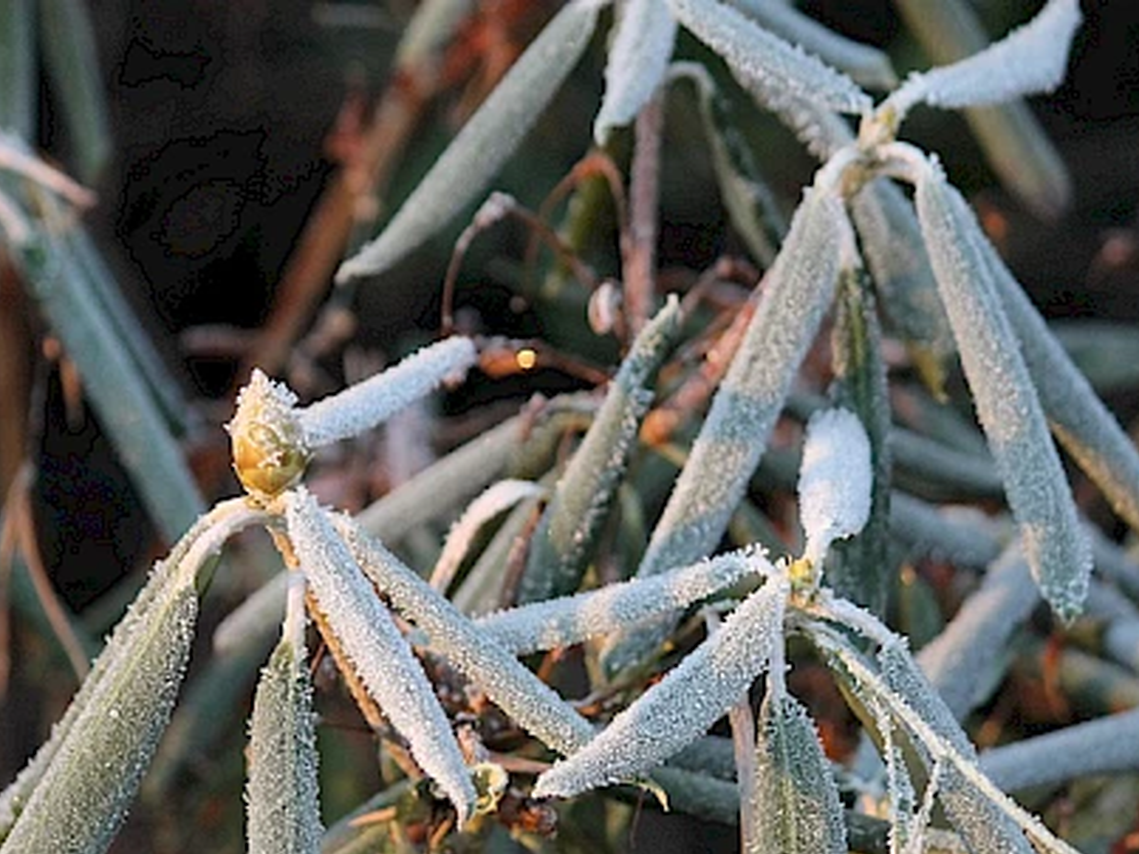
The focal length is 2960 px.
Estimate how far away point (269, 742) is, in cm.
48.0
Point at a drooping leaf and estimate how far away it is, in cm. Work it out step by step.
Location: (1004, 397)
Endpoints: (931, 176), (1078, 612)
Size in the image = sqrt((1078 - 931)**2 + (612 - 176)**2) = 460 px
Physical size ~ 8.4 cm
Distance = focal length * physical size / size in the image = 2960 * 8.4 / 460 = 54.1 cm
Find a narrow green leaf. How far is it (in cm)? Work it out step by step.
Location: (744, 402)
Endpoints: (620, 668), (835, 199)
Size in the image = sqrt((835 - 620)**2 + (668 - 199)**2) = 516 px
Physical size ~ 9.6 cm
Distance = focal length * physical size / size in the image = 2960 * 9.6 / 516 = 55.1 cm
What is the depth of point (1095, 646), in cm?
69.2
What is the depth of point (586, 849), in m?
0.596
